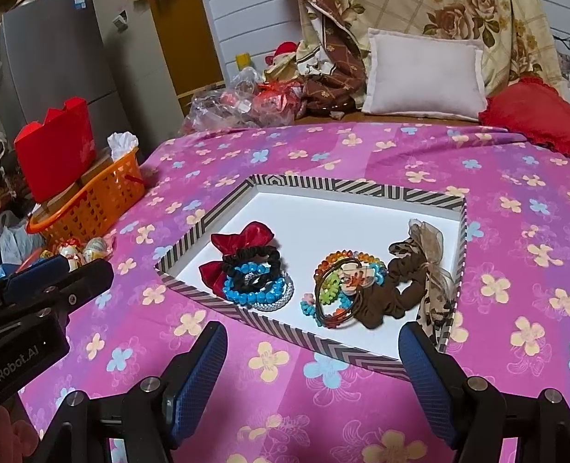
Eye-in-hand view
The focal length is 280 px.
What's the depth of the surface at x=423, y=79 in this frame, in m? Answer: 0.727 m
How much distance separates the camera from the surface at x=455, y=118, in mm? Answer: 702 mm
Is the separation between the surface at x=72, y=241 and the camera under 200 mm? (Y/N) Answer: N
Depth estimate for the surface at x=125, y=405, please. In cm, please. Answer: 5.8 cm
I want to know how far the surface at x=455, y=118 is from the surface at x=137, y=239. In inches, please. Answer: 34.9 in
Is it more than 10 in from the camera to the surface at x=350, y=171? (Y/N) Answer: Y
